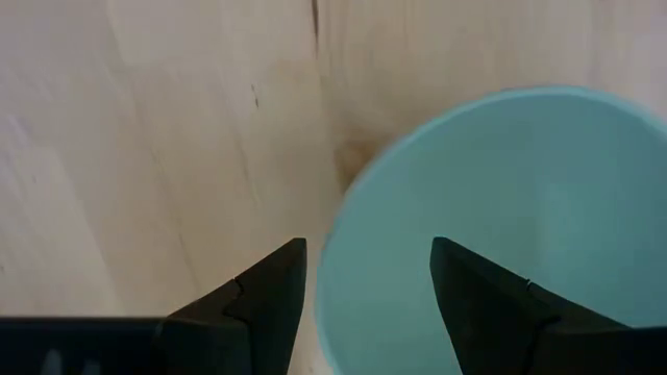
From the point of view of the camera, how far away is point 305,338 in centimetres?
21.2

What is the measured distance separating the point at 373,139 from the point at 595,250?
0.402 ft

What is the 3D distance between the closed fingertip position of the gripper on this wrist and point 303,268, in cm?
2.5

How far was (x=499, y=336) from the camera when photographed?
0.214 feet

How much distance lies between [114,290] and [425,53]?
218 mm

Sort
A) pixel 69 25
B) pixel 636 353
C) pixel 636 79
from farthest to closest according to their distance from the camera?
pixel 636 79
pixel 69 25
pixel 636 353

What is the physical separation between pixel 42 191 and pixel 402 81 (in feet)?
0.650

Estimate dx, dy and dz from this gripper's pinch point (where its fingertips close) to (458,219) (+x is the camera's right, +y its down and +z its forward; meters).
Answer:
(0.054, -0.004, 0.068)

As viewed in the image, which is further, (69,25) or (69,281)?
(69,281)

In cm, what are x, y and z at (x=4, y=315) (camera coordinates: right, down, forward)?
(-19.4, 7.3, 19.6)

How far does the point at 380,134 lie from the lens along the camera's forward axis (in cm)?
17.9

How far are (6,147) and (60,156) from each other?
1.01 inches

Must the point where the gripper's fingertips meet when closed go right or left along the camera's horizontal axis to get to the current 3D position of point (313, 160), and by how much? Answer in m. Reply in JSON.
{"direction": "left", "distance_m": 0.023}

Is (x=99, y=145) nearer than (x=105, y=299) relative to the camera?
Yes

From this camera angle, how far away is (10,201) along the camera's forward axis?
17.7 cm

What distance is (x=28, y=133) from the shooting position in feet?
0.552

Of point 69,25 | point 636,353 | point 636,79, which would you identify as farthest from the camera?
point 636,79

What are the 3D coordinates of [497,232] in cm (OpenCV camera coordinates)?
(8.7, 2.3, 18.1)

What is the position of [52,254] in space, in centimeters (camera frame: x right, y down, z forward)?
(-16.0, 3.6, 18.7)

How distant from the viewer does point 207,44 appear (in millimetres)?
162

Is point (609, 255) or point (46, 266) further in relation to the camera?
point (46, 266)

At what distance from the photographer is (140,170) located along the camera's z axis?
17.7 centimetres

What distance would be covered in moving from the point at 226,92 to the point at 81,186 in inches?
3.70

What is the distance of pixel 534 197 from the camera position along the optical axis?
0.172 m

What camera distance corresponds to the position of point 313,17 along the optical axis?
0.161 meters

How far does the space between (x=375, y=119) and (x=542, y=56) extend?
92 mm

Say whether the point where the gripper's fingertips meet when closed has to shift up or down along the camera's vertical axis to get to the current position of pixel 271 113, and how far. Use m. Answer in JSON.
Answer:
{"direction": "up", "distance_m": 0.059}
